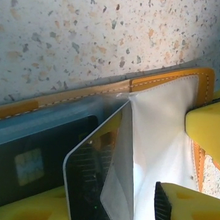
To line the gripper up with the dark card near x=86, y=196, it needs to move 0.012 m left.
